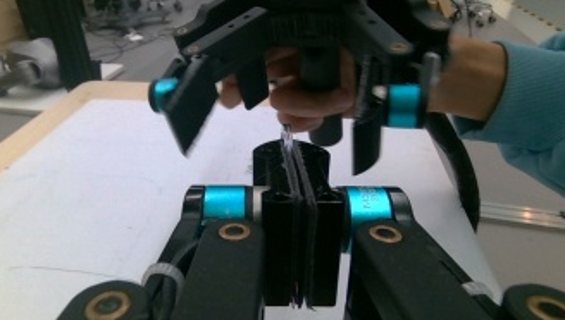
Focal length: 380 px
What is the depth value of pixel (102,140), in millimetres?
Somewhere near 472 millimetres.
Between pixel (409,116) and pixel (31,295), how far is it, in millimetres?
That's roughly 304 millimetres.
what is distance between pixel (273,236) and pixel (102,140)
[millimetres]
roughly 456 millimetres
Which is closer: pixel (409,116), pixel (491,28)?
Pixel (409,116) is in front.
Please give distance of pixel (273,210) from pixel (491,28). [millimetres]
Roughly 3714 millimetres in a straight line.
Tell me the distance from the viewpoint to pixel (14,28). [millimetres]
Close to 2748 millimetres.
